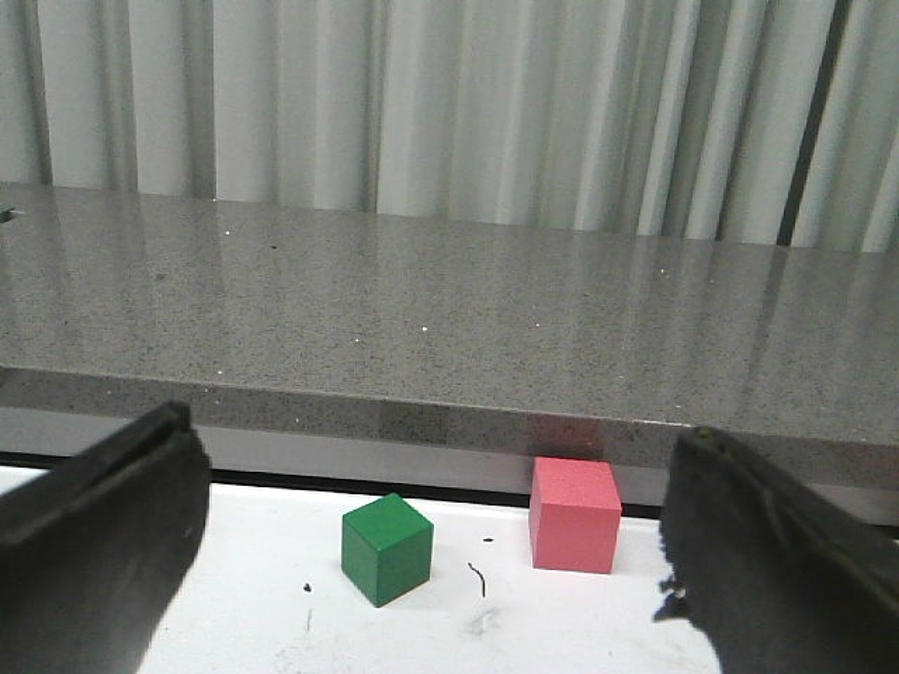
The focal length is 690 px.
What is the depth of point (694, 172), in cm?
116.4
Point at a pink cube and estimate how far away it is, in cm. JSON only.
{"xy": [576, 504], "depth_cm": 50.7}
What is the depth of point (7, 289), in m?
0.733
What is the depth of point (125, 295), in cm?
74.3
